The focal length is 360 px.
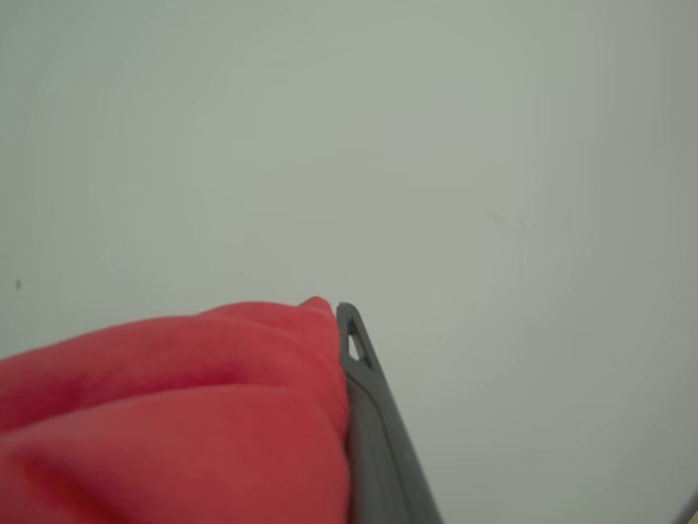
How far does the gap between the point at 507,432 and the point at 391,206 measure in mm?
322

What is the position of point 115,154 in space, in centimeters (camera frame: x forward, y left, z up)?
(26.3, 17.7, 8.2)

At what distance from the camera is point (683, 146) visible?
39.1 cm

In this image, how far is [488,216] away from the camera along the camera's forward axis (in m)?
0.379

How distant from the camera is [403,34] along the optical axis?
338mm

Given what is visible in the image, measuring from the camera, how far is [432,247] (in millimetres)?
380

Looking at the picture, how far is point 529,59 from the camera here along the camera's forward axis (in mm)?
356

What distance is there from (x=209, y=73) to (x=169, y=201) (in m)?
0.100

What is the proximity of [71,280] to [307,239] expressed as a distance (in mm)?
203

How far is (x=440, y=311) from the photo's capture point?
1.293ft

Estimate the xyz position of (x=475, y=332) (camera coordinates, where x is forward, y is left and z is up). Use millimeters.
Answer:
(404, -145, -81)

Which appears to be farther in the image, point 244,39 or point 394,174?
point 394,174

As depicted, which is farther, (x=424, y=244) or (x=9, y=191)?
(x=424, y=244)

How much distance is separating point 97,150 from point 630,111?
0.503 m

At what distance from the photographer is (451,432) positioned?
0.419 metres

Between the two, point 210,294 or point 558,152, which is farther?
point 558,152

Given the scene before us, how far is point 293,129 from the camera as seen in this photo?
0.301m

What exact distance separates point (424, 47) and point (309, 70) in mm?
124

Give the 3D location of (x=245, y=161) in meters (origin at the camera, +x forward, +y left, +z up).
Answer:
(0.290, 0.085, 0.082)

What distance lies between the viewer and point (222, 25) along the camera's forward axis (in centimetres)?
25.9

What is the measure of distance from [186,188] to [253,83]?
0.314 ft
